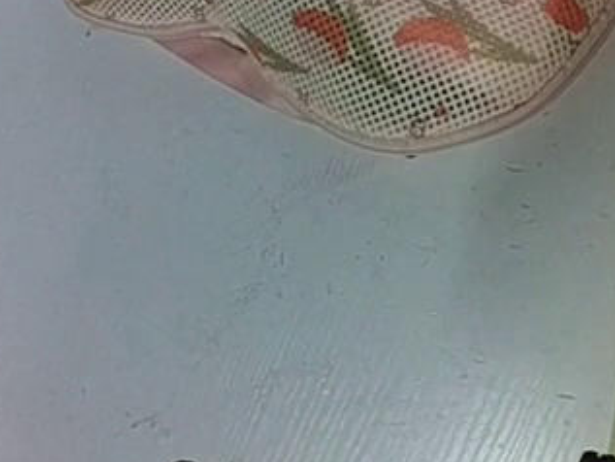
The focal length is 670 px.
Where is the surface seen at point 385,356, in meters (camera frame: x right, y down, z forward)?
(0.035, 0.058, 0.306)

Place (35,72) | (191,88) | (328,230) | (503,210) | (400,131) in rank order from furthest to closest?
(35,72) > (191,88) > (328,230) > (503,210) > (400,131)

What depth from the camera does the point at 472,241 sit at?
0.966 feet

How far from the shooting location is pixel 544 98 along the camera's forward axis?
9.86 inches

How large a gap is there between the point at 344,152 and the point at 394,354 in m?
0.099

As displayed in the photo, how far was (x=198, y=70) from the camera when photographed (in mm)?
355

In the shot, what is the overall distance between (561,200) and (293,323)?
0.139m

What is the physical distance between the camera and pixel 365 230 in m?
0.313

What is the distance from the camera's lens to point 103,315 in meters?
0.367

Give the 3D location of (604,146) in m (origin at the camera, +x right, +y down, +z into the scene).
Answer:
(0.132, -0.036, 0.274)

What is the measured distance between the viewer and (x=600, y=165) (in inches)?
10.81

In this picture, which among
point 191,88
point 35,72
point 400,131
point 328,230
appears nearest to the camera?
point 400,131

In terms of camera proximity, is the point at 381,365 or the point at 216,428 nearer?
the point at 381,365

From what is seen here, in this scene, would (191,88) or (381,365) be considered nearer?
(381,365)

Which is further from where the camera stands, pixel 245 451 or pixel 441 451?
pixel 245 451

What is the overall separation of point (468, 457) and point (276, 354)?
4.11 inches

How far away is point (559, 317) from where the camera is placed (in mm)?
277

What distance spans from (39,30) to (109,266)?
0.168 metres

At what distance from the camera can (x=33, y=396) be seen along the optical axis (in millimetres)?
384

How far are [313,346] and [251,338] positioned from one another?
3.3 cm

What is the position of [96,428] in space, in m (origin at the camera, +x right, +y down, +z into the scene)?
(-0.123, 0.115, 0.365)

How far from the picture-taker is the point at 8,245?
399 mm

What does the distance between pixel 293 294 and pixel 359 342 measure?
40 millimetres
